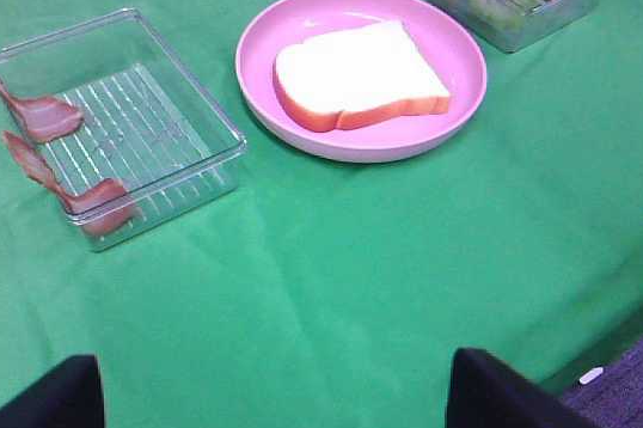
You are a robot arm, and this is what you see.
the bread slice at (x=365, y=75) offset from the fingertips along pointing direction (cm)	40.6
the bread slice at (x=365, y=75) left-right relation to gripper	right
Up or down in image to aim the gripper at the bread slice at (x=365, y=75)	up
